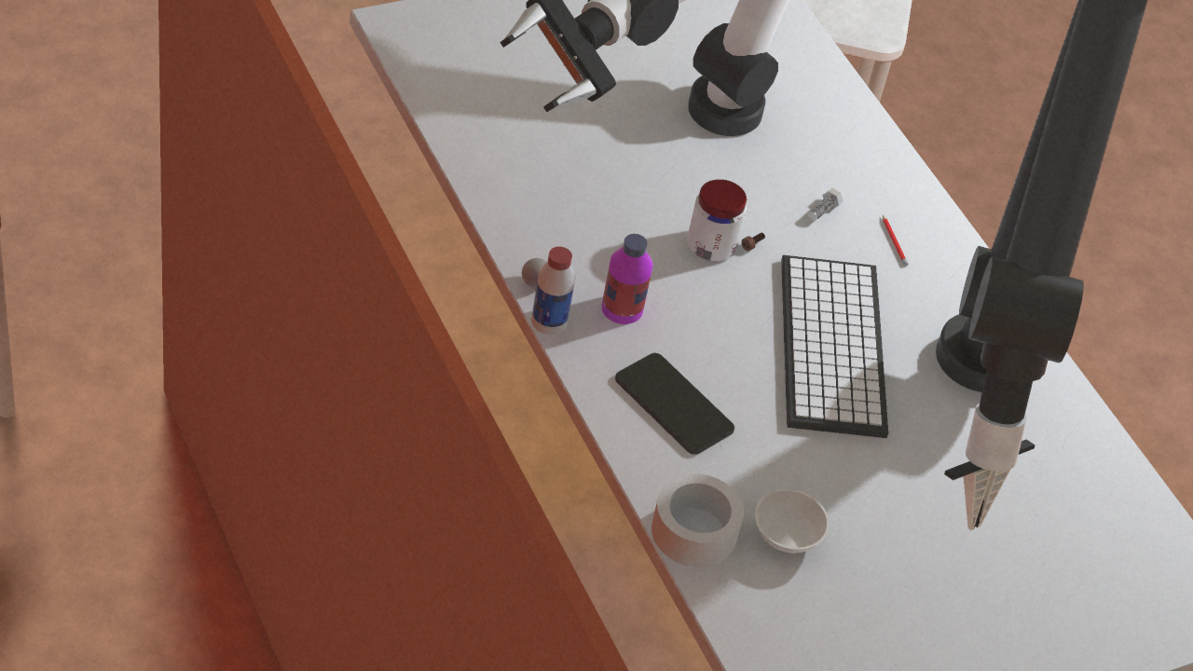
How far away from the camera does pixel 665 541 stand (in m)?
2.747

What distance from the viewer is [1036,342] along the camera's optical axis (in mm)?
2423

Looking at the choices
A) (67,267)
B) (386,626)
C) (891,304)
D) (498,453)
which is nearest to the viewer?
(498,453)

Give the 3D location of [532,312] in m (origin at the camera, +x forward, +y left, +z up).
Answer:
(2.979, 0.083, 0.030)

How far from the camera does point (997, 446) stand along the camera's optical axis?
2.509 m

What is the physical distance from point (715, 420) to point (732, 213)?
305mm

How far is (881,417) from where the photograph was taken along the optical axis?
2935 mm

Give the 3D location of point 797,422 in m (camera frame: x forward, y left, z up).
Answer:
(2.916, -0.256, -0.111)

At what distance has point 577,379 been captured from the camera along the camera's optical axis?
293.3 cm

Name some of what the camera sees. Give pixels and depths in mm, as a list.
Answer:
- bowl (791, 520): 2818 mm
- phone (675, 403): 2916 mm

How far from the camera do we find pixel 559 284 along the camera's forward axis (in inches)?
114.74

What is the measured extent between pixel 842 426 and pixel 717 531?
278 mm

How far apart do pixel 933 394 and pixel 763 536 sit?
37.3cm

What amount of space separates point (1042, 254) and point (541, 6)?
803 millimetres

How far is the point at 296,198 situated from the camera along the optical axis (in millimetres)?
2792

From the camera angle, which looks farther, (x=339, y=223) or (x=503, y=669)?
(x=339, y=223)

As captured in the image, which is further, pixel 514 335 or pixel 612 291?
pixel 514 335

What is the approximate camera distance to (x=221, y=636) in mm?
3513
